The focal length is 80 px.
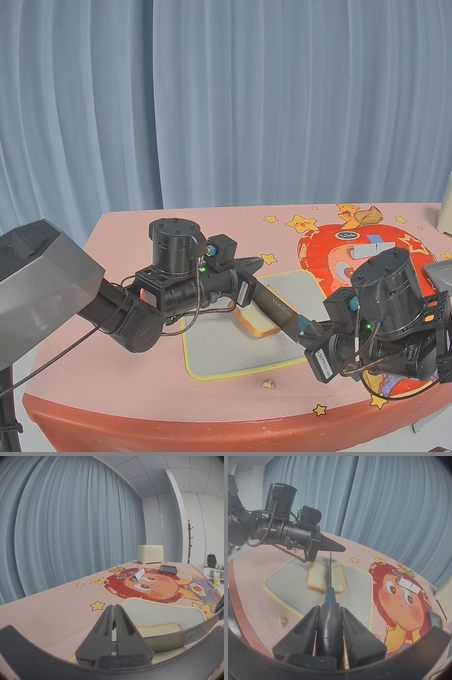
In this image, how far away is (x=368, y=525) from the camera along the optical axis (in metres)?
0.811

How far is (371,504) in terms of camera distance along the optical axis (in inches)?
25.78

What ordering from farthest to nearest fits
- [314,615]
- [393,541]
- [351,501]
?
1. [393,541]
2. [351,501]
3. [314,615]

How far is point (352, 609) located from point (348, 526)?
0.930m

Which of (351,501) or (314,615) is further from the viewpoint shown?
(351,501)

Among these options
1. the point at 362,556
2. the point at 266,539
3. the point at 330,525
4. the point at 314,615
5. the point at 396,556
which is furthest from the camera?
the point at 330,525

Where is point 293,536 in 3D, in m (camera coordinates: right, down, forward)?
(-0.090, -0.062, 0.124)

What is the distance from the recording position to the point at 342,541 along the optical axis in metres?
0.434

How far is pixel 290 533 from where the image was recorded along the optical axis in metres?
0.119

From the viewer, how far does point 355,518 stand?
80.5cm

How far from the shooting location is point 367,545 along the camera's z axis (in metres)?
0.932

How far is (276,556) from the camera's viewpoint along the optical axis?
0.208 metres

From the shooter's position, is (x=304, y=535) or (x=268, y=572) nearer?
(x=304, y=535)

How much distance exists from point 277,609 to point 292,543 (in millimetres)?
134

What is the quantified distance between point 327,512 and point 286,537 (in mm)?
995

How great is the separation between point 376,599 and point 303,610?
169 millimetres

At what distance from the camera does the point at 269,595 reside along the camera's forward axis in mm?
112

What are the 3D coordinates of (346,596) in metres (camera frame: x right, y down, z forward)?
(0.016, 0.062, 0.164)

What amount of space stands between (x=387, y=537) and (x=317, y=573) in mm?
935

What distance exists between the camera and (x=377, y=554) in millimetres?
409

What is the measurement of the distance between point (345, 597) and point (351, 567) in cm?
11.4

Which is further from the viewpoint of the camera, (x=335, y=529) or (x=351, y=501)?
(x=335, y=529)

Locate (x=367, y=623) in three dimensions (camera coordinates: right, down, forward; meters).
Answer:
(0.056, 0.108, 0.125)
